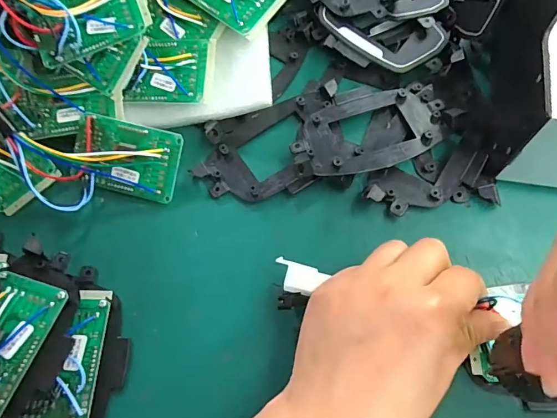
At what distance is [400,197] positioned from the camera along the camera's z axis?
275mm

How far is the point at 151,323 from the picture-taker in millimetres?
263

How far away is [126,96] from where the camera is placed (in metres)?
0.31

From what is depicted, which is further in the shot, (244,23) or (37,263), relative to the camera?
(244,23)

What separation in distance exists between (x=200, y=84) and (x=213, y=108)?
0.068 feet

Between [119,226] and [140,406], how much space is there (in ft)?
0.38

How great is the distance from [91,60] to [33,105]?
55mm

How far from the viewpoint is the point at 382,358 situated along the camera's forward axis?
0.18 m

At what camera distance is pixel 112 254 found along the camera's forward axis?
28.3 centimetres

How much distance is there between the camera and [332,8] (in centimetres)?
31.9

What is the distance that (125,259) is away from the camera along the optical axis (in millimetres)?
281

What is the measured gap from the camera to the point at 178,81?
30.4 centimetres

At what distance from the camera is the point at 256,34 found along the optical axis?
0.30 m

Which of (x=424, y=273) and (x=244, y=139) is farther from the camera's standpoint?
(x=244, y=139)

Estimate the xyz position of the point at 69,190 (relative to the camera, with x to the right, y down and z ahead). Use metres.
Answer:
(-0.153, -0.013, 0.308)

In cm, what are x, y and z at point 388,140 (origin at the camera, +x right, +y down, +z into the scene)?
(8.0, -4.9, 29.3)

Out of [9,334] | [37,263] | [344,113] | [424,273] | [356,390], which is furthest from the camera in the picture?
[344,113]

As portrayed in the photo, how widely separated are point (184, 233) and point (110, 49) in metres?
0.14

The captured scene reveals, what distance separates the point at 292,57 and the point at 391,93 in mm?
85

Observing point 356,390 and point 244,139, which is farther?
point 244,139

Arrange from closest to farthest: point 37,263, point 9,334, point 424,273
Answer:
point 424,273 → point 9,334 → point 37,263

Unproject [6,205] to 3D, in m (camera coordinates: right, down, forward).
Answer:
(-0.192, -0.002, 0.300)

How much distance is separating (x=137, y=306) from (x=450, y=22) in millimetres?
315
